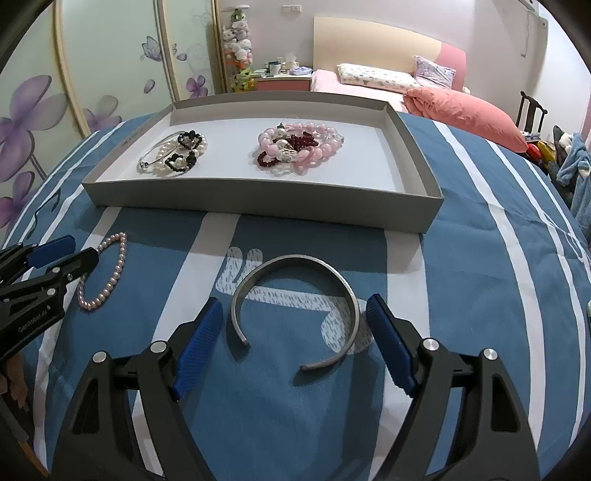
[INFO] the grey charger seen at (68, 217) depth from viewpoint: Not found.
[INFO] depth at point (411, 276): 0.131 metres.
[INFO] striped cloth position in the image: (480, 296)
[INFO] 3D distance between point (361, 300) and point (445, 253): 0.079 metres.
